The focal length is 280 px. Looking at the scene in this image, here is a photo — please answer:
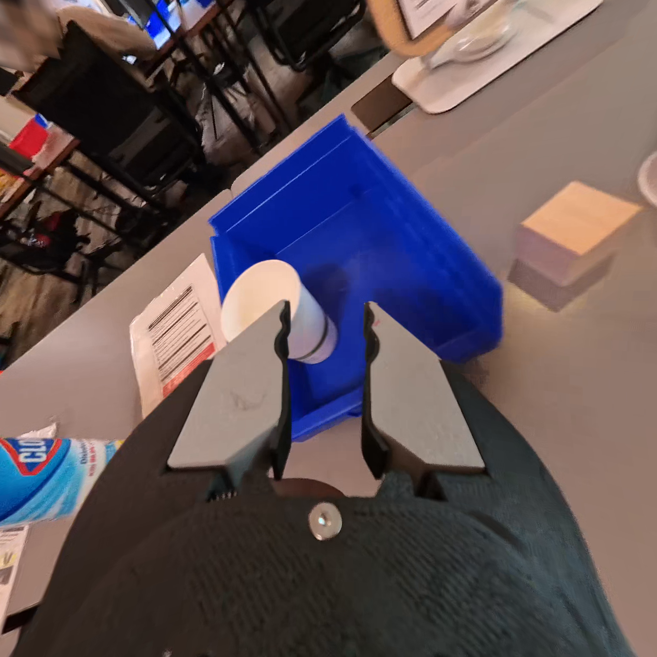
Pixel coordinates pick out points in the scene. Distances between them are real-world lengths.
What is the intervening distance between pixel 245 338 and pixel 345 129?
1.078ft

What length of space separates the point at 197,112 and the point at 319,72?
6.114ft

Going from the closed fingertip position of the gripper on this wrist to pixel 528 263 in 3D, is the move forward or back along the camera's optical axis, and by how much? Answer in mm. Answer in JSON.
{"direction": "forward", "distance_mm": 111}

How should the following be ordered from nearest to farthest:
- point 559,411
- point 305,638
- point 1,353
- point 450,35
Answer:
1. point 305,638
2. point 559,411
3. point 450,35
4. point 1,353

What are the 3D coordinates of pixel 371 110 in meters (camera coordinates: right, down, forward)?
(0.072, -0.363, 0.458)

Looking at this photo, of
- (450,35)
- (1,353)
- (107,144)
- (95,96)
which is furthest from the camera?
(1,353)

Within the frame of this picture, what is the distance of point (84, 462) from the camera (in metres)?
0.31

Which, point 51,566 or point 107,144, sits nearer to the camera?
point 51,566

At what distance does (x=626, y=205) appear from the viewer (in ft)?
0.67

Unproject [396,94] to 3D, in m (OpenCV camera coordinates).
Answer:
(0.110, -0.378, 0.445)

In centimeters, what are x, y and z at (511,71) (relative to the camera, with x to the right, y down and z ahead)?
(23.7, -33.5, 35.8)

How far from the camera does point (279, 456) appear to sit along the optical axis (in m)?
0.07

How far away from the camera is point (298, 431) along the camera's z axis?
0.832ft

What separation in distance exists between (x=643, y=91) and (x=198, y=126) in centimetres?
210.9

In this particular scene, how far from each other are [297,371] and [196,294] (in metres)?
0.28

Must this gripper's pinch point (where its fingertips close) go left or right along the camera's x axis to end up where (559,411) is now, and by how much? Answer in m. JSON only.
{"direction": "right", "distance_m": 0.182}

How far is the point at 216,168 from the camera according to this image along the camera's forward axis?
2.20 meters

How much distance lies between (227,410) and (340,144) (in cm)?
36.2

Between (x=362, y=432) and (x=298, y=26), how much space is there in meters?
2.06

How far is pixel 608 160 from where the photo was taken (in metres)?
0.27

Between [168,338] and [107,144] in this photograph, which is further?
[107,144]

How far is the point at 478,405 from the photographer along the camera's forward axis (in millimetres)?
78

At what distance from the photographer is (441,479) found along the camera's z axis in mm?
60

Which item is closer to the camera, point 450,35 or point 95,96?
point 450,35

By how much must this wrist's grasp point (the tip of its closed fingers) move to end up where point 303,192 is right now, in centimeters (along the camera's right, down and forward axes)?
(-3.3, -16.8, 21.7)

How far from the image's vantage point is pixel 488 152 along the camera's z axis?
0.33 meters

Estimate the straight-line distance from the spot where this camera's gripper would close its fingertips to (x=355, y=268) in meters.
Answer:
0.21
